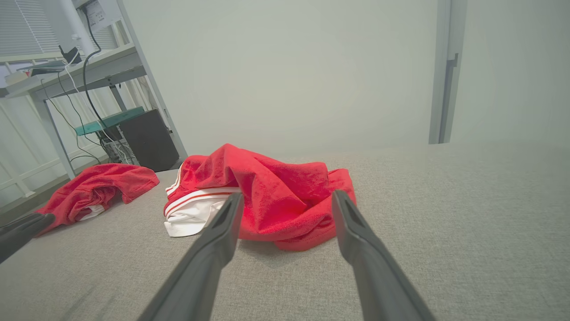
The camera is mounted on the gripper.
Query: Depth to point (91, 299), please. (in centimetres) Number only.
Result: 26.1
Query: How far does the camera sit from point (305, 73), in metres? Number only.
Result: 0.683
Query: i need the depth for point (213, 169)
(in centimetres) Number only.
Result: 29.2
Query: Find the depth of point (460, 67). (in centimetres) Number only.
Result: 57.8
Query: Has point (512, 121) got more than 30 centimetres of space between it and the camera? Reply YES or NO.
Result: YES.
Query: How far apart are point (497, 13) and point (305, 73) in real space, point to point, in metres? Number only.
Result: 0.494
